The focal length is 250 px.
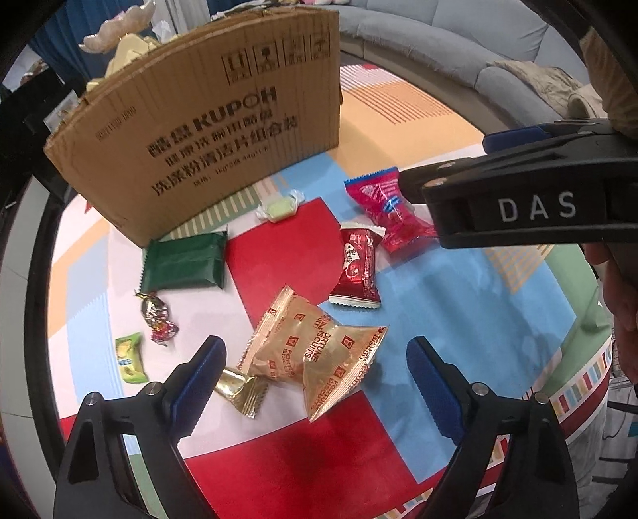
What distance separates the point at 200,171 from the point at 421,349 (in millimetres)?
199

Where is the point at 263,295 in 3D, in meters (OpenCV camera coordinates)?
(-0.039, 0.018, 0.179)

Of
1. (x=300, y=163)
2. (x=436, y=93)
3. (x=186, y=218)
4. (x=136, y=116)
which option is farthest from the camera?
(x=436, y=93)

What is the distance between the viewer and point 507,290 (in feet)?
0.540

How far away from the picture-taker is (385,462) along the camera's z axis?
124 millimetres

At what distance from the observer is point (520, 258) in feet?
0.572

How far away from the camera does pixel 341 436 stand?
0.135 meters

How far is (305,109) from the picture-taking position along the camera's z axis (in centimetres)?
17.5

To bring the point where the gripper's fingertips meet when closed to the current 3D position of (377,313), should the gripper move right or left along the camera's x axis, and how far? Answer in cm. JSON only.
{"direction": "right", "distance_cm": 4.4}

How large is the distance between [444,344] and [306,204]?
0.161 metres

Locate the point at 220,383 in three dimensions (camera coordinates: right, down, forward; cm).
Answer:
(-6.5, 7.6, 14.4)

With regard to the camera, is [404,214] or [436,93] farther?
[436,93]

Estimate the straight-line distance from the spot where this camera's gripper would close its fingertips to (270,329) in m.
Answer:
0.037

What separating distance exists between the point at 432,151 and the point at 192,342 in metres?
0.306

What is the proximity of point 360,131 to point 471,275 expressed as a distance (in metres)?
0.199

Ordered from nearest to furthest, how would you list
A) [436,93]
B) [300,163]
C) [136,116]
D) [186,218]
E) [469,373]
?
[136,116], [469,373], [186,218], [300,163], [436,93]

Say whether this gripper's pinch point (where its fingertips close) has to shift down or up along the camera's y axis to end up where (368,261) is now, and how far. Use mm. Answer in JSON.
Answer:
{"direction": "up", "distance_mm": 42}

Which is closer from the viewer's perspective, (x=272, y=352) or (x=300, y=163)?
(x=272, y=352)

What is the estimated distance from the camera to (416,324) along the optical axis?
0.532 feet

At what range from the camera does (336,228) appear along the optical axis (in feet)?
0.650

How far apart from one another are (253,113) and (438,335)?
21.6 cm

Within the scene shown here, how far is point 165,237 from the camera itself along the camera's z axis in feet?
0.682

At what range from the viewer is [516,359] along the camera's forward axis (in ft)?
0.459

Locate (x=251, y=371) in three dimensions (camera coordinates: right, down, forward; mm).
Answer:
(-42, 65, 146)

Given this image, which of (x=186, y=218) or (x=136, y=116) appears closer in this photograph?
(x=136, y=116)

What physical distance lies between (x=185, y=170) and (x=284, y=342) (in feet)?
0.499

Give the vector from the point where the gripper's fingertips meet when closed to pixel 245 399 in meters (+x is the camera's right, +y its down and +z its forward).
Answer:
(-0.047, 0.050, 0.012)
